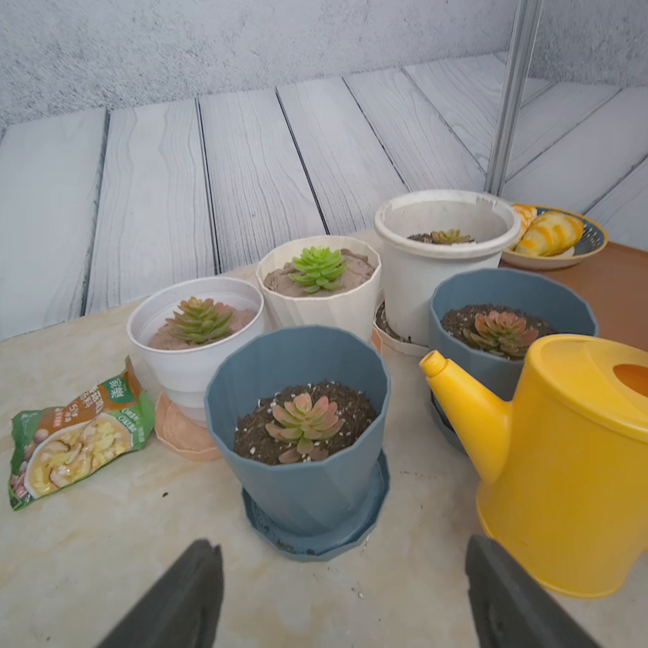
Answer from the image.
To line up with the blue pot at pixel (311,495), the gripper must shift left.
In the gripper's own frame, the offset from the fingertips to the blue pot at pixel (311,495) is 0.014 metres to the left, 0.104 metres down and 0.109 metres forward.
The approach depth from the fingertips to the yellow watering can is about 0.073 metres.
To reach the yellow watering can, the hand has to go right.
